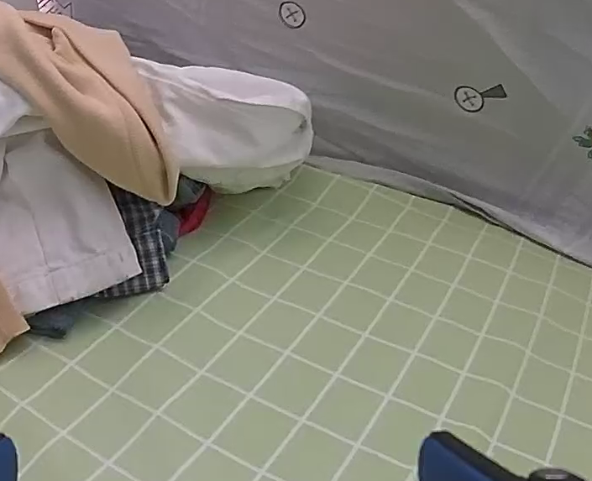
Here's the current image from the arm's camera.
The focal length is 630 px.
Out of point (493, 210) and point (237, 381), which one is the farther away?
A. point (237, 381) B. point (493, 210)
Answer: B
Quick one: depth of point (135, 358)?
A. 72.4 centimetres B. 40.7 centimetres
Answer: B
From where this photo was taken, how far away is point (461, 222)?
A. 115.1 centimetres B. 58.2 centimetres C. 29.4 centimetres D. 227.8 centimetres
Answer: B
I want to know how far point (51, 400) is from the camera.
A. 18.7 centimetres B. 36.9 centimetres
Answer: B
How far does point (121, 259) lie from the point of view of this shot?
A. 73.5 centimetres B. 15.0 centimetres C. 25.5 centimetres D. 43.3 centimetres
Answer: D
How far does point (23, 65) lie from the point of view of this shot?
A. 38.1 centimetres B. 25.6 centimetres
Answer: A
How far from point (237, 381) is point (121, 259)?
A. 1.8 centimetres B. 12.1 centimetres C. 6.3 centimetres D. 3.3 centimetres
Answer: B
